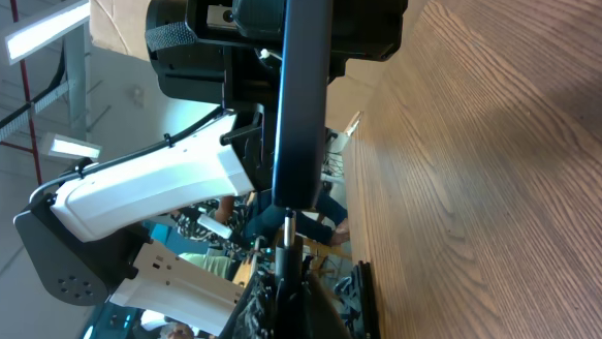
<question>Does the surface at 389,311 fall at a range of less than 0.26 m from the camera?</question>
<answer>No.</answer>
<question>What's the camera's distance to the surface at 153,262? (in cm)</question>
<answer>Approximately 37.1 cm.</answer>
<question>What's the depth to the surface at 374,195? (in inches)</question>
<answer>Approximately 25.4 in.</answer>
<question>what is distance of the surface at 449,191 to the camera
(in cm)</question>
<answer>Approximately 43.2 cm.</answer>
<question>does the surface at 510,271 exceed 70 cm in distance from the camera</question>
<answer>No.</answer>
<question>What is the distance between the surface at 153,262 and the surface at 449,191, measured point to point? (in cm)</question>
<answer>Approximately 36.8 cm.</answer>
